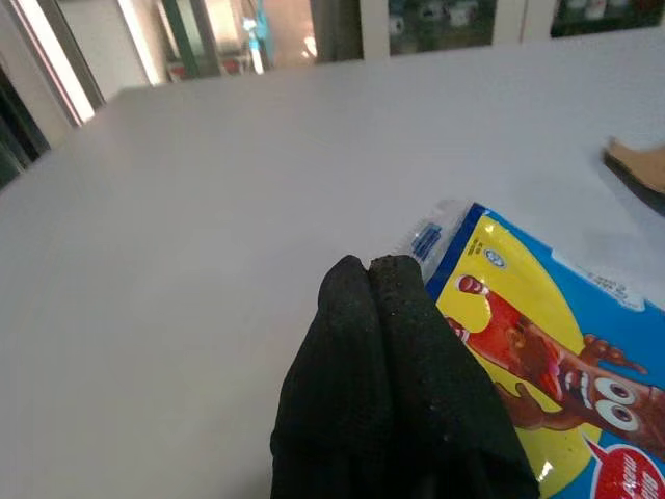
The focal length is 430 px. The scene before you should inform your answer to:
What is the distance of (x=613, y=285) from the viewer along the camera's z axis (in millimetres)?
143

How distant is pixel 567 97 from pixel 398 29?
63.6cm

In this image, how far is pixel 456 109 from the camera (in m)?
0.406

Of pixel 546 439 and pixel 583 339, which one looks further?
pixel 583 339

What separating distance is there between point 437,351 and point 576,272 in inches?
3.93

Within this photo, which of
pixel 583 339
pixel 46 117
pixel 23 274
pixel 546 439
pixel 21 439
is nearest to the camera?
pixel 546 439

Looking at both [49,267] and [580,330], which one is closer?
[580,330]

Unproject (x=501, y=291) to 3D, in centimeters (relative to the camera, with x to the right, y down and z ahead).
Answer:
(5.1, 1.3, 12.8)

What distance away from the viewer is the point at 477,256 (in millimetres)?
129

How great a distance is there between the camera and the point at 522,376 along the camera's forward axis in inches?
4.51

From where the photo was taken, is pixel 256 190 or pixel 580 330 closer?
pixel 580 330

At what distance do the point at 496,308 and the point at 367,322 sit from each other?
2.74 inches

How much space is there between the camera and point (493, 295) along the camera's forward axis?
126mm

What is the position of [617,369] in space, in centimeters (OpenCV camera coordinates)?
(8.5, 3.6, 12.4)

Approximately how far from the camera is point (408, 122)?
0.396m

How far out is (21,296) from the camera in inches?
10.95

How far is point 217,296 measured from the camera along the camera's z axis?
0.254 meters

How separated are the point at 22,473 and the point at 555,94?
485mm

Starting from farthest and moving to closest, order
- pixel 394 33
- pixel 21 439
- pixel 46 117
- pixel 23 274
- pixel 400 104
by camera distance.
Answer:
pixel 46 117 > pixel 394 33 > pixel 400 104 > pixel 23 274 > pixel 21 439

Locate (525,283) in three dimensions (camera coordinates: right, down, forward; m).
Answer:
(0.060, 0.011, 0.130)

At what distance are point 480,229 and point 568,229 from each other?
0.504ft

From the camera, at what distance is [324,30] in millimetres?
1094
